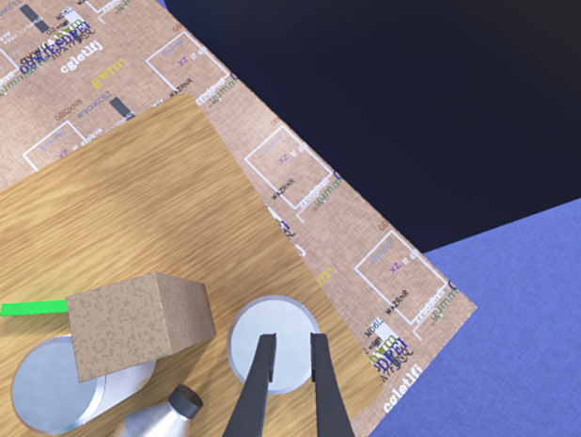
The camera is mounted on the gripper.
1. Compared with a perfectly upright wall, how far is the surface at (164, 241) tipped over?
90°
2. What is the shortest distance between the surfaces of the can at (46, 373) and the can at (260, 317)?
0.086 m
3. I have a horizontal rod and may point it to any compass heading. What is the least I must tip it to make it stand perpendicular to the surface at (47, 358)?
90°
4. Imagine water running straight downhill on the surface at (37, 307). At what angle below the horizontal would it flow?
0°
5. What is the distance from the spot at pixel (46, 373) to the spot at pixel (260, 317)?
0.156 m
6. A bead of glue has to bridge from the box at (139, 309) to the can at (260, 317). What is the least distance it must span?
0.025 m
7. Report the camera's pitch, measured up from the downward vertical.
12°
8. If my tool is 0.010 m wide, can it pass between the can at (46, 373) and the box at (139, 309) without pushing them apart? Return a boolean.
False
